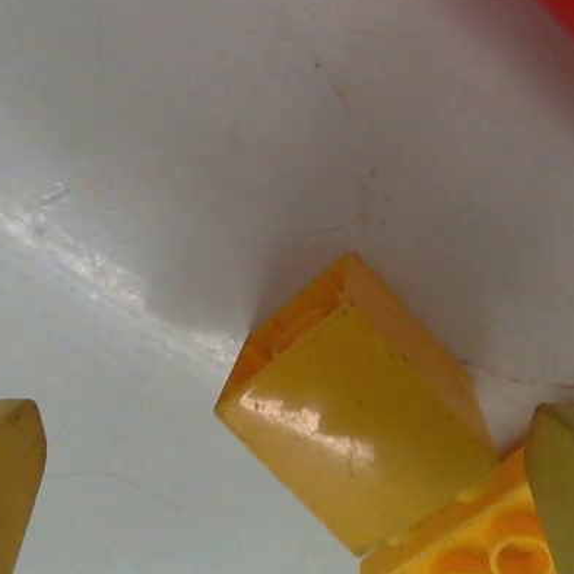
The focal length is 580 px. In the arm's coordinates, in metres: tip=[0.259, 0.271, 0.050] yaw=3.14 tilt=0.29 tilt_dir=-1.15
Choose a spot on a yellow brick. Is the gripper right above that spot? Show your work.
Yellow brick: pixel (357, 414)
Where the gripper would land: (288, 419)
Offset right in the image ≈ 0.011 m
Offset up in the image ≈ 0.002 m
Image right, in the arm's axes = (cos(yaw), sin(yaw)) = (cos(3.14), sin(3.14)) = (-1.000, 0.002)
Image up, in the arm's axes = (-sin(yaw), cos(yaw)) = (-0.002, -1.000)
Move = offset right · image right + offset up · image up = 0.011 · (-1.000, 0.002) + 0.002 · (-0.002, -1.000) = (-0.011, -0.002) m
New position = tip + move = (0.259, 0.271) + (-0.011, -0.002) = (0.248, 0.269) m
Distance to move = √((-0.011)² + (-0.002)²) = 0.011 m
Lined up (within 0.02 m)? 0.011 < 0.02, so yes
